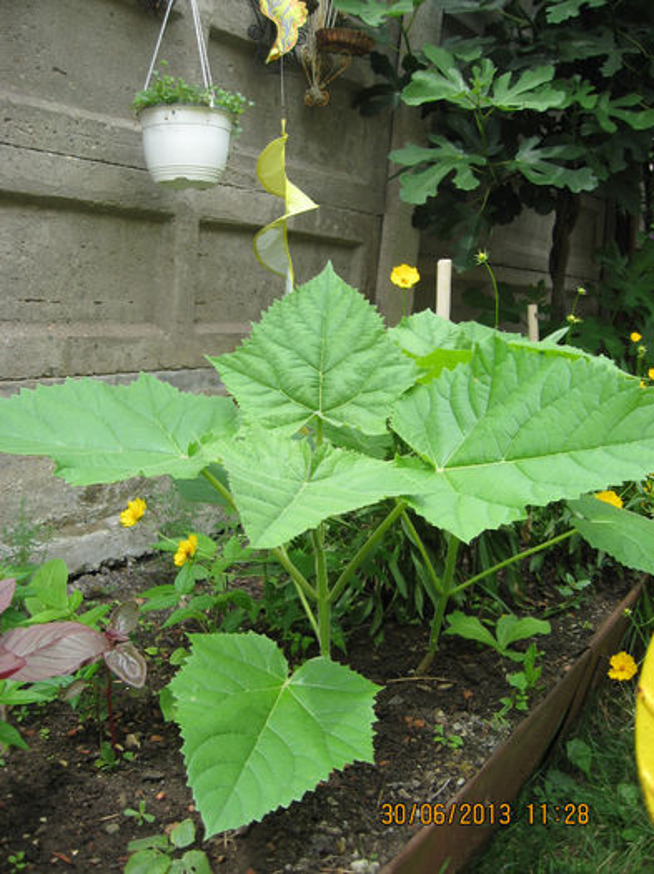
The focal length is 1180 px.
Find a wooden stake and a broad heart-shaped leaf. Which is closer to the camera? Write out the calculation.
Wooden stake: pixel (443, 287), depth ≈ 209.8 cm
Broad heart-shaped leaf: pixel (265, 726), depth ≈ 139.8 cm
Depths: 139.8 < 209.8
Closer: broad heart-shaped leaf
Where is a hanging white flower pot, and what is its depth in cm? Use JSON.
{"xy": [185, 144], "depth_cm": 231.4}
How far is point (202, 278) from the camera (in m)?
2.70
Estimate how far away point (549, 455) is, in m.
1.44
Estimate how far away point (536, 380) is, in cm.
145.6
